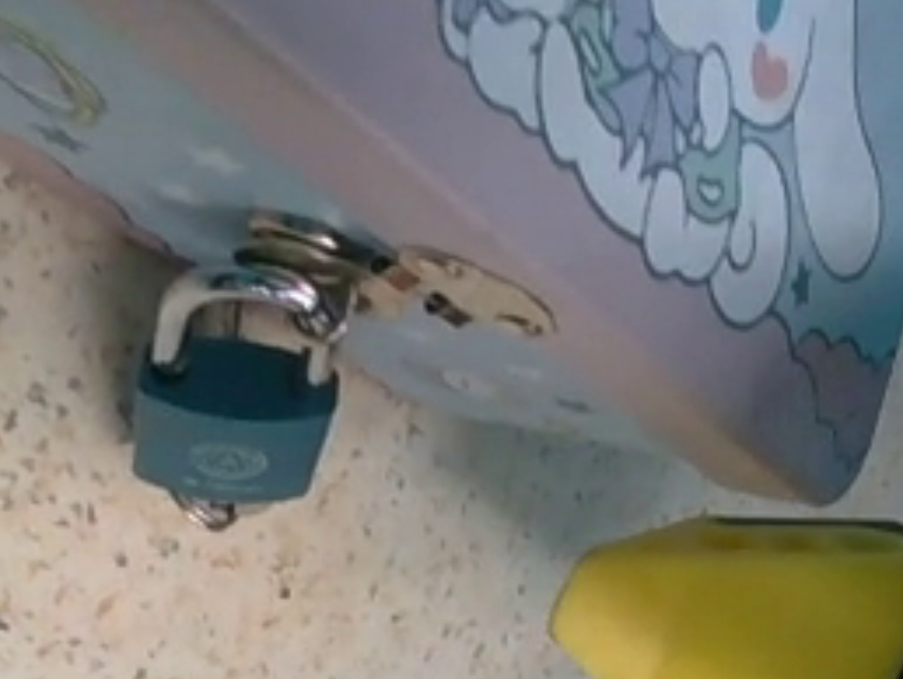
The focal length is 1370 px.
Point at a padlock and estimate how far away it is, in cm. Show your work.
Location: (232, 411)
Endpoints: (140, 369), (329, 420)
Apparent span = √((329 − 140)² + (420 − 369)²) = 196 px
True span ≈ 2.5 cm
Depth = focal length × true span ÷ apparent span = 1370 × 2.5 ÷ 196 = 17.5 cm
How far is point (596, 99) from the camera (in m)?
0.13
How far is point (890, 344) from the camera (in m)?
0.20
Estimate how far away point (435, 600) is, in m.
0.25
